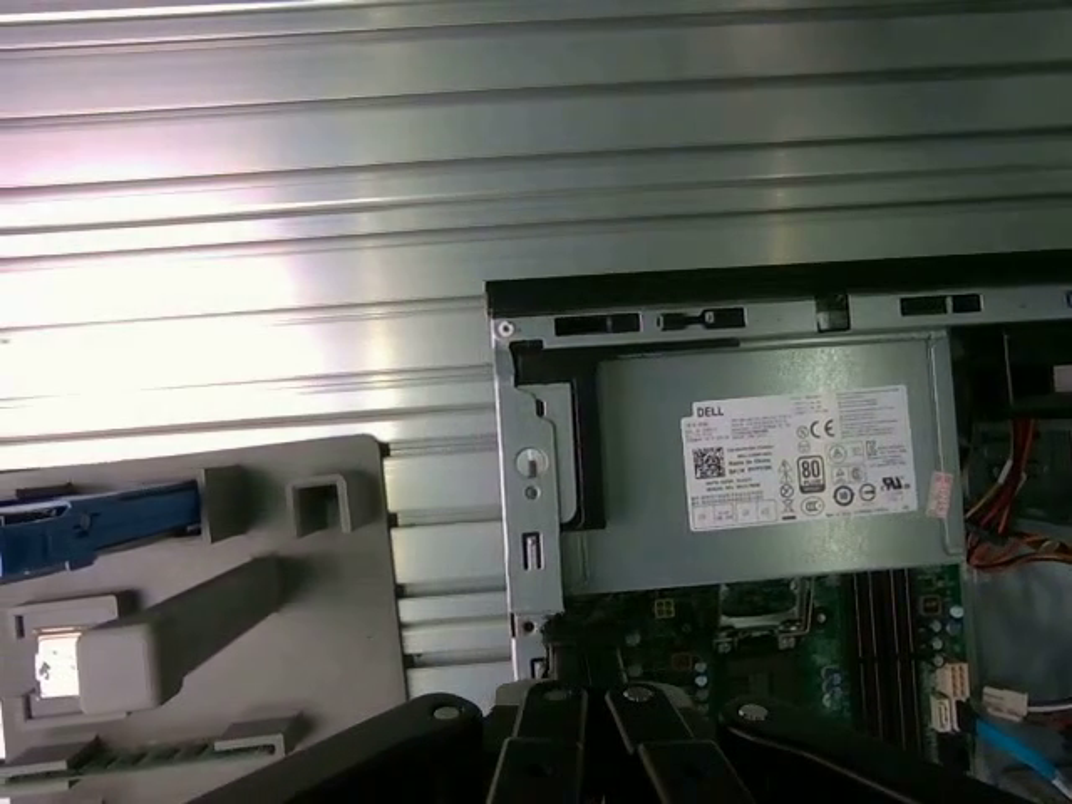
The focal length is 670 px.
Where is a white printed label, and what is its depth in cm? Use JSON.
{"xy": [809, 456], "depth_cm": 21.9}
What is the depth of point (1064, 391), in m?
0.23
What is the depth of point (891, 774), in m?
0.09
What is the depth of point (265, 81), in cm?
37.5
